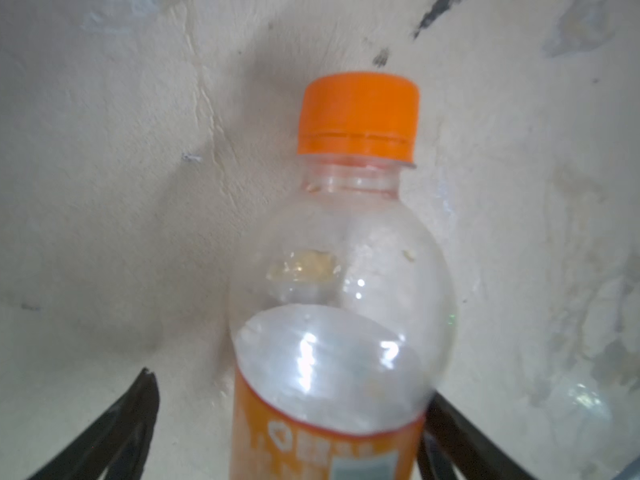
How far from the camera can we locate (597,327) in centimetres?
17.2

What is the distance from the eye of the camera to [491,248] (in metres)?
0.14

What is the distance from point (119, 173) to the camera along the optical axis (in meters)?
0.08

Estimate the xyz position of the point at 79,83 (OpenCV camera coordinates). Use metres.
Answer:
(-0.077, -0.047, 0.074)

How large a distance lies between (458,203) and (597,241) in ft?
0.27

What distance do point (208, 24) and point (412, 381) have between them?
0.12 metres

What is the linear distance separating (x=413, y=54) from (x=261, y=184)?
0.07 meters

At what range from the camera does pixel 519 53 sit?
0.392 feet

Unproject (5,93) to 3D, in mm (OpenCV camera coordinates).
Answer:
(-98, -43, 69)

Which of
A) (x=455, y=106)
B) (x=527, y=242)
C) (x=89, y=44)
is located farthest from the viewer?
(x=527, y=242)

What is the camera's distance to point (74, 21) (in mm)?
71

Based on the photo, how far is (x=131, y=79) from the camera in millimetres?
79

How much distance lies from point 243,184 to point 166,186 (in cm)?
2.8

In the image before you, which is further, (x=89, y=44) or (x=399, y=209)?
(x=399, y=209)

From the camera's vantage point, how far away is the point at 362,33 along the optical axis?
9.9 centimetres

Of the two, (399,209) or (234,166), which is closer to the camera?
(234,166)

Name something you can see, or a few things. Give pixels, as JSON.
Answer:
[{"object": "orange cap", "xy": [359, 116]}]

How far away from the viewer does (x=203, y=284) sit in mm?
101
